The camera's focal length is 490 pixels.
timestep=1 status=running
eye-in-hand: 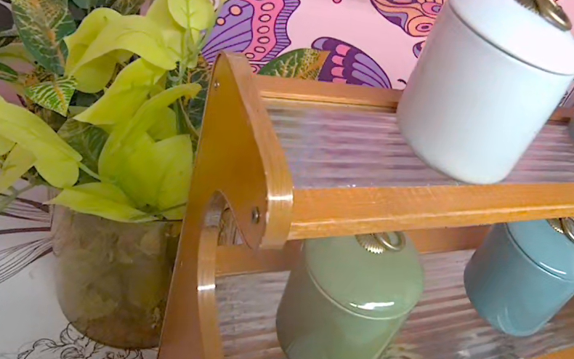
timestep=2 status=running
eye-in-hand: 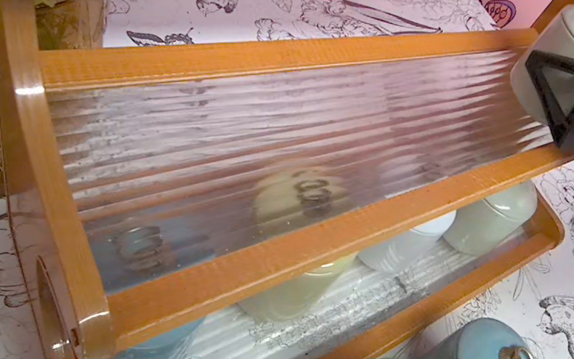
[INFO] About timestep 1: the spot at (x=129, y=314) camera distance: 46.5 cm
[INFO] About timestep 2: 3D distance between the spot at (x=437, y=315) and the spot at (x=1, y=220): 33.9 cm
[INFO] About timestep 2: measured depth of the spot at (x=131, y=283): 22.2 cm
